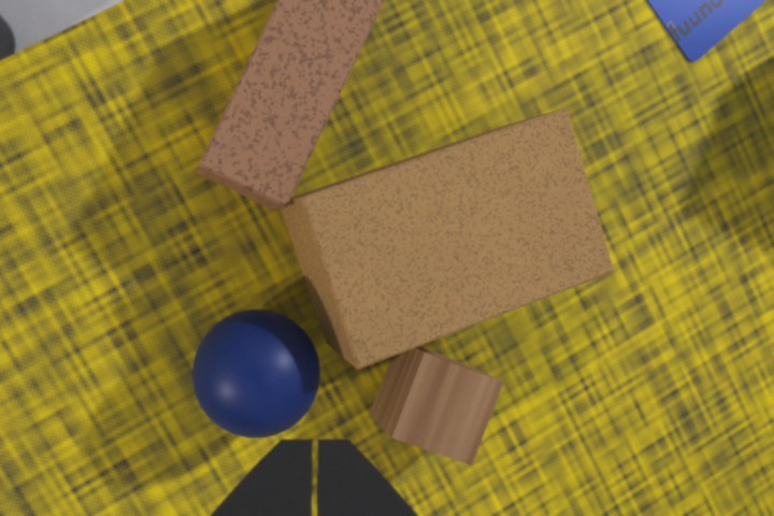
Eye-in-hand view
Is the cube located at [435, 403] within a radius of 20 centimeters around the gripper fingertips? Yes.
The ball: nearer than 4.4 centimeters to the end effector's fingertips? No.
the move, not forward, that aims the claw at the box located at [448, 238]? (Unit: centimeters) 3.8 centimeters to the right, 3.9 centimeters up.
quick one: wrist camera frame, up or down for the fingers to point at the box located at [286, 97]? Up.
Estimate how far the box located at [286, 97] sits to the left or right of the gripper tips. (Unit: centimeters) 0.8 centimeters to the left.
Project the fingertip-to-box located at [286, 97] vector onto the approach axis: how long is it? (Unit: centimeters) 7.4 centimeters.
